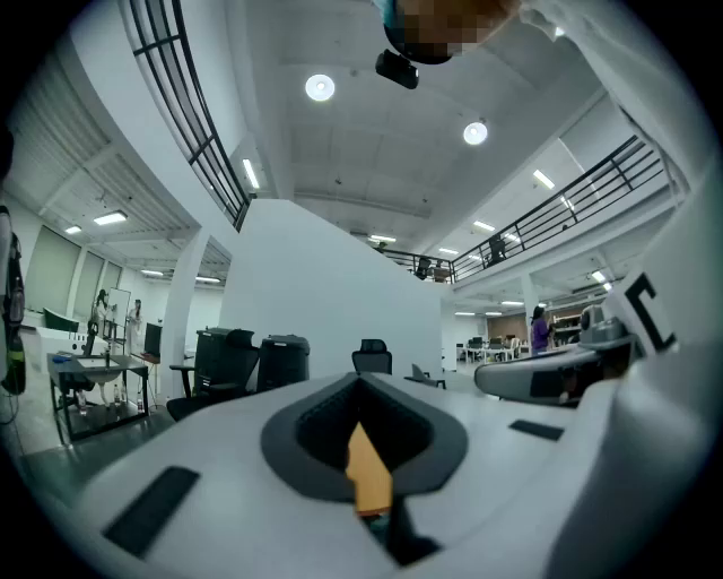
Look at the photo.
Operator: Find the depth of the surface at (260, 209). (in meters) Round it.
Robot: About 2.6 m.
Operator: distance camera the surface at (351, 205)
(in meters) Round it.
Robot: About 5.2 m.
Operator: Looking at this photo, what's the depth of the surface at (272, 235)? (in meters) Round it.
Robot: About 2.5 m.
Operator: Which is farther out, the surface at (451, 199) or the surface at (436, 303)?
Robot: The surface at (451, 199).
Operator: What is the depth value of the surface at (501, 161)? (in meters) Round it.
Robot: About 2.7 m.
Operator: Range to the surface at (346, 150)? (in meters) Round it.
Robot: About 3.6 m.
